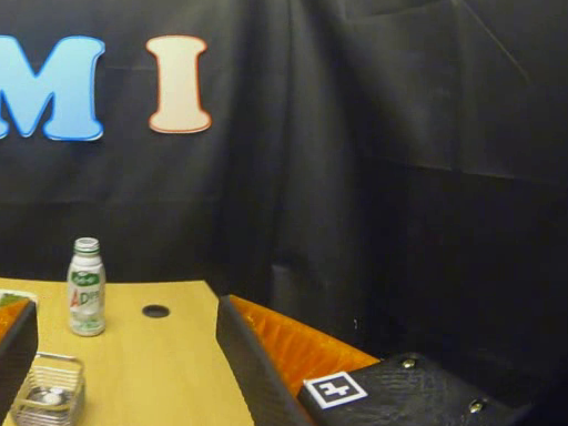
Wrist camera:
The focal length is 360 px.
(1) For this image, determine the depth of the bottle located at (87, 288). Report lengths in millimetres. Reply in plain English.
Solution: It's roughly 474 millimetres from the lens.
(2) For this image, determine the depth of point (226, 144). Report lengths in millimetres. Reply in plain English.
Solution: It's roughly 962 millimetres from the lens.
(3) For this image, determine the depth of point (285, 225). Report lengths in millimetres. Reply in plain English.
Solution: It's roughly 1027 millimetres from the lens.
